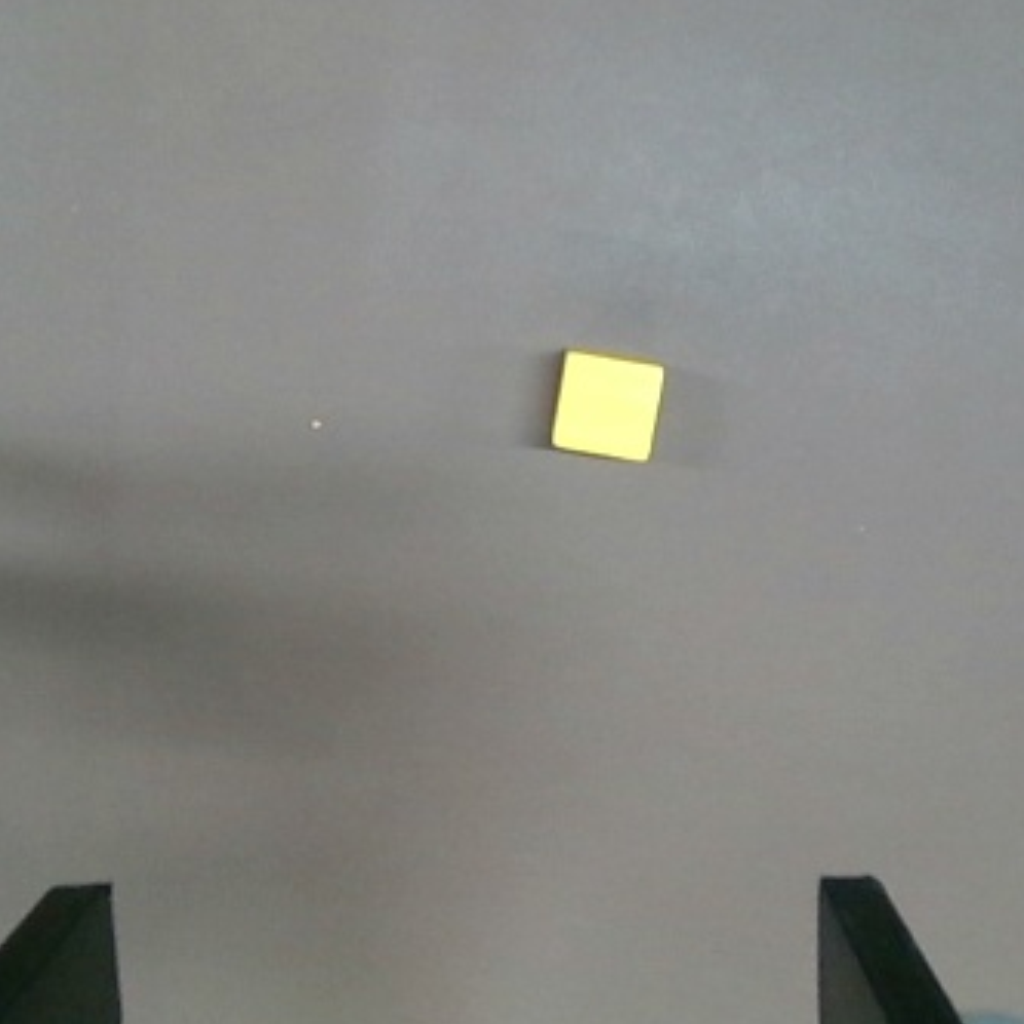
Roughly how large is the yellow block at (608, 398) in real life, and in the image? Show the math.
Real span ≈ 5.0 cm
Opposite edges: (600, 456), (615, 358)
Span in pixels = √((615 − 600)² + (456 − 358)²) = 99 px
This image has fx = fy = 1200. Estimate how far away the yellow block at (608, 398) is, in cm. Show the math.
Distance = focal length × real span / span in pixels = 1200 × 5.0 / 99 = 60.6 cm
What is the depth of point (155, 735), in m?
0.680
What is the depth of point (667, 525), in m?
0.660
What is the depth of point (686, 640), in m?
0.669
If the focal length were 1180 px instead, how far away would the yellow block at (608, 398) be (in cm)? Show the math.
Distance = focal length × real span / span in pixels = 1180 × 5.0 / 99 = 59.6 cm
